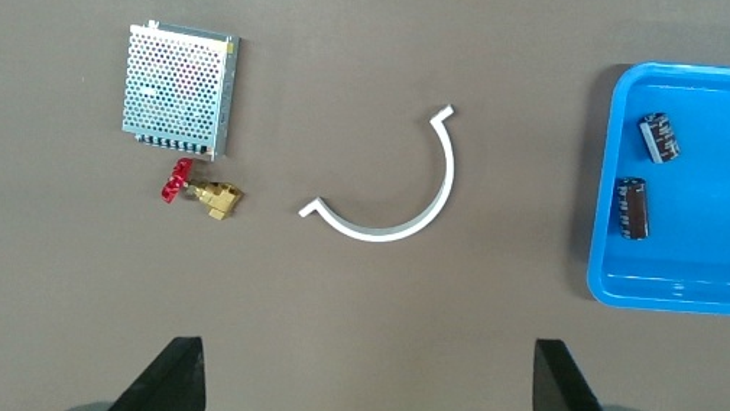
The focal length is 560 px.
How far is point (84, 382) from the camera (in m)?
0.673
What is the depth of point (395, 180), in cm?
61.7
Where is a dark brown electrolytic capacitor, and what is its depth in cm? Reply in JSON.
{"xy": [632, 188], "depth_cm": 58.9}
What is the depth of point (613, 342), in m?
0.647
